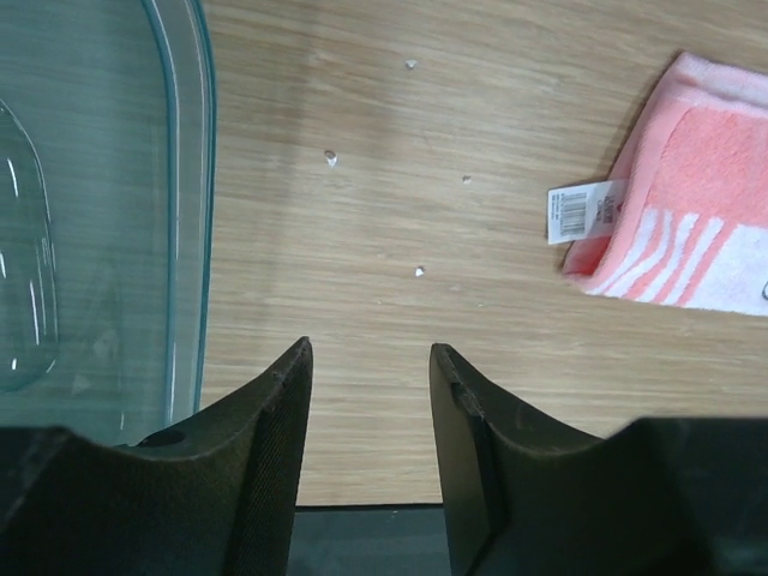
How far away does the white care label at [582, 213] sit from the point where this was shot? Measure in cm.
24.3 centimeters.
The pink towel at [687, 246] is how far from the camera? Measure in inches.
10.4 inches.
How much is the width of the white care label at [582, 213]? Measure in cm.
3.7 centimeters.
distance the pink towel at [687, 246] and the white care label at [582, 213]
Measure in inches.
2.9 inches.
